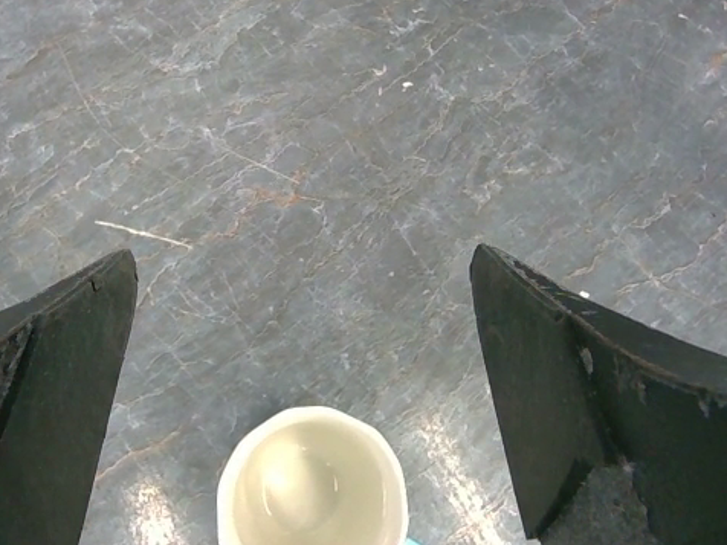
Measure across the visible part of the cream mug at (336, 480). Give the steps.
Actual size ≈ 8.0 cm
Edge pixels: (220, 480), (403, 480)
Apparent size = 403 - 220 = 183 px
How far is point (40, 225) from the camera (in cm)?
40.8
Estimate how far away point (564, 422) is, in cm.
9.3
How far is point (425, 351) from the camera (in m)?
0.394
